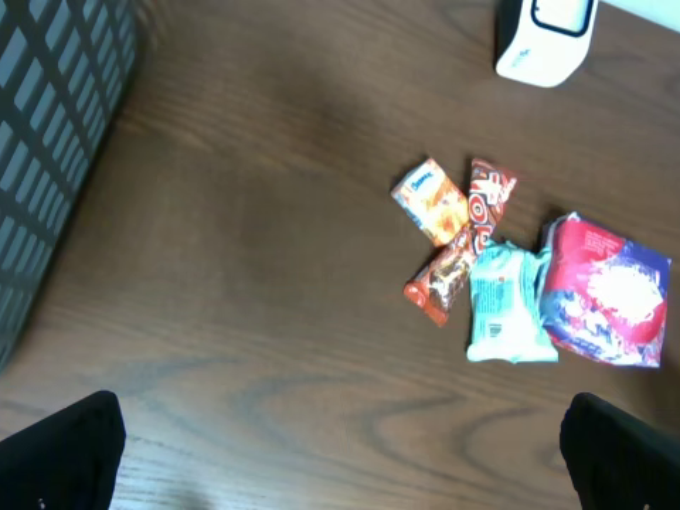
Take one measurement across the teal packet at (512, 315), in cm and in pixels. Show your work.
Real span ≈ 11.4 cm
Endpoints: (512, 244), (512, 361)
Apparent span = 361 − 244 = 117 px
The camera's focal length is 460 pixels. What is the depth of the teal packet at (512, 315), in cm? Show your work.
Depth = focal length × real span / apparent span = 460 × 11.4 / 117 = 44.8 cm
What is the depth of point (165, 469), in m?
0.372
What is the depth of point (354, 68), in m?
0.482
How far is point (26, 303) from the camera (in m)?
0.339
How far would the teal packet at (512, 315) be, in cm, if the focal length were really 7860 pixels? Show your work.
Depth = focal length × real span / apparent span = 7860 × 11.4 / 117 = 765.8 cm
